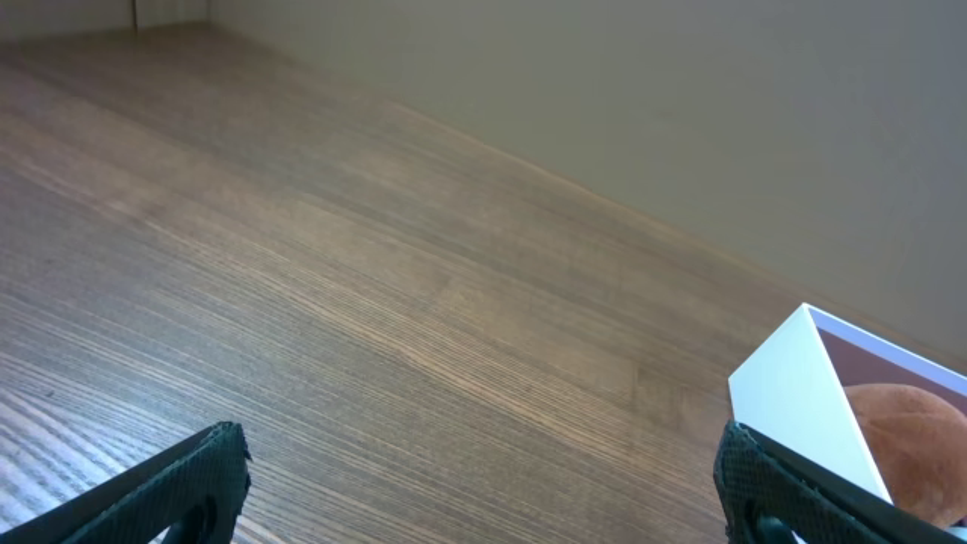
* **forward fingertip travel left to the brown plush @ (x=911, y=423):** 6.4 in
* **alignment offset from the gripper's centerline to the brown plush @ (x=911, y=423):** 10.6 in right, 5.8 in down
